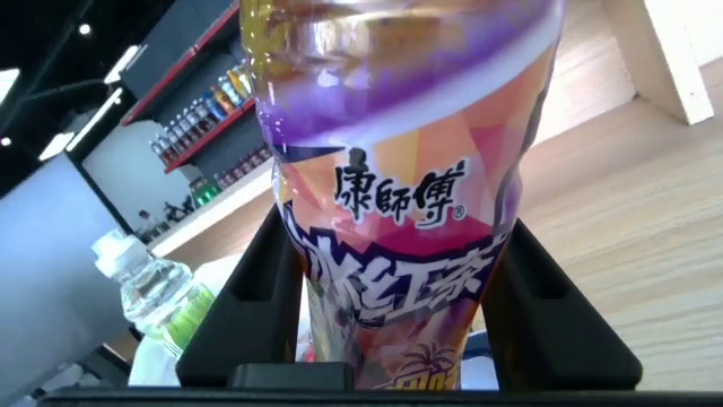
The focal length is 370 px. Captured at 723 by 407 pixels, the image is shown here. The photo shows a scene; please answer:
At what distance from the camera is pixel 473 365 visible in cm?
19.1

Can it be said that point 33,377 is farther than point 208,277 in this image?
Yes

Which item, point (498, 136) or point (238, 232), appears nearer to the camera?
point (498, 136)

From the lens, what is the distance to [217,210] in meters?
0.52

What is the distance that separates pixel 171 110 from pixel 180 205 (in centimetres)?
160.2

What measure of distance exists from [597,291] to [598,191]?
115 mm

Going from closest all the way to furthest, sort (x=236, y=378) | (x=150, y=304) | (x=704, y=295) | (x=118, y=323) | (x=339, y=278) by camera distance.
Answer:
(x=236, y=378) < (x=339, y=278) < (x=704, y=295) < (x=150, y=304) < (x=118, y=323)

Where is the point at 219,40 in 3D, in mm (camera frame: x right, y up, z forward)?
(-662, 760, 1731)

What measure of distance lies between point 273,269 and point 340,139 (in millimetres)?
42

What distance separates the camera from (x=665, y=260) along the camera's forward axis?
241mm

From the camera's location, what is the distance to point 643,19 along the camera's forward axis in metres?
0.30

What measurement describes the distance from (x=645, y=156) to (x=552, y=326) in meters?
0.34

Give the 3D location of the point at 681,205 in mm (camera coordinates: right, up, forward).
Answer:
(232, -2, 266)

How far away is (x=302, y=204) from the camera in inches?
2.95

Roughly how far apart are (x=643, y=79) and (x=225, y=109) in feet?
5.97

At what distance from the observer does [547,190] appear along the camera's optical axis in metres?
0.38

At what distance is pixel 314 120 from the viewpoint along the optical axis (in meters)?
0.06

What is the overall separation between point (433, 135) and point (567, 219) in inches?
12.59

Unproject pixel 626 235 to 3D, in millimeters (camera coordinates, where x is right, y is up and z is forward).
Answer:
(200, -25, 277)

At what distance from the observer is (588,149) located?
389 millimetres

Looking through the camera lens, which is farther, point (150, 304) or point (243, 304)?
point (150, 304)

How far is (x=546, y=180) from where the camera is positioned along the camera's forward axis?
1.287ft

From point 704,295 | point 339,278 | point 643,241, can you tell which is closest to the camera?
point 339,278
